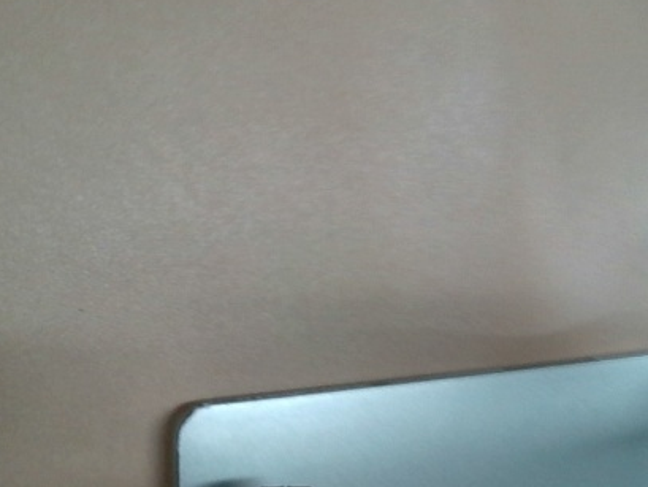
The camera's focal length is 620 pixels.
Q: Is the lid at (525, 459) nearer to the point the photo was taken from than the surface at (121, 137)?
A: nope
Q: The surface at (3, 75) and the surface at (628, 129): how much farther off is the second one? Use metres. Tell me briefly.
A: Roughly 0.121 meters farther from the camera.
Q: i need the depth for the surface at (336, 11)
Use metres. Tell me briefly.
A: About 0.208 meters.
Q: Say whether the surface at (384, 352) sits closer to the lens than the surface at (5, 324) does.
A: nope
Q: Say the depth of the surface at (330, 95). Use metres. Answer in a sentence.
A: The depth is 0.204 meters.
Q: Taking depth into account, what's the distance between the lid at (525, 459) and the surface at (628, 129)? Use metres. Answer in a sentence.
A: It's about 0.154 meters.
